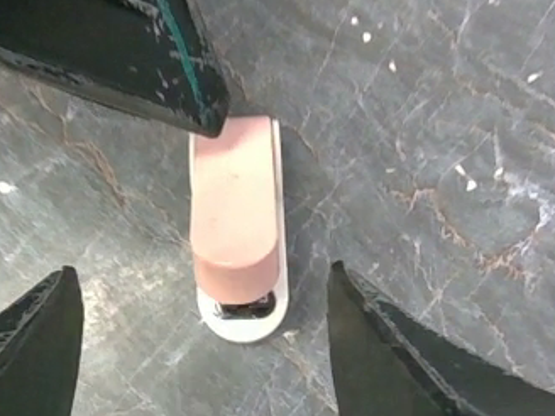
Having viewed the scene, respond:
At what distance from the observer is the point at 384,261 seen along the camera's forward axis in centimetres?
23.1

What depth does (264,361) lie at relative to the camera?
0.223 metres

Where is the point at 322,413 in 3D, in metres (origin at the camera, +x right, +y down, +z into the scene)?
(0.013, 0.061, 0.219)

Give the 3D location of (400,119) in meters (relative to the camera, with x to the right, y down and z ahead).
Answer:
(0.039, -0.029, 0.244)

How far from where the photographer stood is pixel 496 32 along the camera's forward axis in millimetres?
252

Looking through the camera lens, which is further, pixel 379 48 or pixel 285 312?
pixel 379 48

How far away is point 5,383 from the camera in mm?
90

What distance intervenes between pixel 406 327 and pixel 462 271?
126 millimetres

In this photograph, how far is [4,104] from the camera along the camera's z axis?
244mm

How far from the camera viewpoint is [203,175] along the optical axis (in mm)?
194

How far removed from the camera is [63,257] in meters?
0.231

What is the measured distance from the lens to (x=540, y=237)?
0.234 m

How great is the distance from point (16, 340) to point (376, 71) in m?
0.176

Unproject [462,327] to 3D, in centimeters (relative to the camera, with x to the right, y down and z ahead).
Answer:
(5.5, 3.6, 22.6)

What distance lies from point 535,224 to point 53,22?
15.8 cm

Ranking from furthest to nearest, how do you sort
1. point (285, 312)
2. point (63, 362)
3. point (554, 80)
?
point (554, 80) > point (285, 312) > point (63, 362)

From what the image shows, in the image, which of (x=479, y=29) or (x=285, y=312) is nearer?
(x=285, y=312)

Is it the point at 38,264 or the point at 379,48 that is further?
the point at 379,48

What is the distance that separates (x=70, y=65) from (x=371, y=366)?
3.64 inches

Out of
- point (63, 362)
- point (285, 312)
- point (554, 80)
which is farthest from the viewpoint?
point (554, 80)

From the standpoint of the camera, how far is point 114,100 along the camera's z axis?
0.171 m

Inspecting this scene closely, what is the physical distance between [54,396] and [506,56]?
19.1cm

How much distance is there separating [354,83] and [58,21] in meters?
0.118
